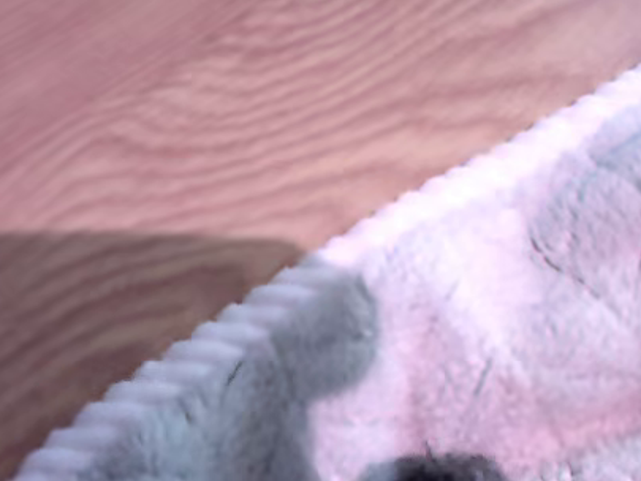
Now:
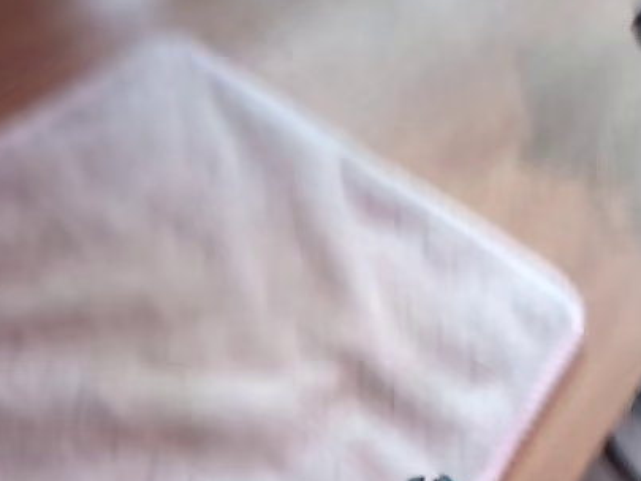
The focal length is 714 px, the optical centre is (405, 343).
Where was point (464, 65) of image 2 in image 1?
out of view
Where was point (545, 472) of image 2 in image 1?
out of view
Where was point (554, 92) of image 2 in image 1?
out of view
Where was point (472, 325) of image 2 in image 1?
out of view
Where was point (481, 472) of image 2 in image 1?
out of view
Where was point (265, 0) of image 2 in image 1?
out of view
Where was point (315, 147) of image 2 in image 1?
out of view
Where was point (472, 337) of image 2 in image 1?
out of view
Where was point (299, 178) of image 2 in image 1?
out of view
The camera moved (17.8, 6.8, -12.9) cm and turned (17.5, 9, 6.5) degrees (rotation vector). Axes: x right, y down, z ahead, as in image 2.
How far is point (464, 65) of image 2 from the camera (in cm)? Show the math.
Match in image 1: out of view, so can't triangulate
Depth: about 43.8 cm
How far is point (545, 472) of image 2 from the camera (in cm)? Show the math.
Match in image 1: out of view, so can't triangulate
Depth: about 29.0 cm
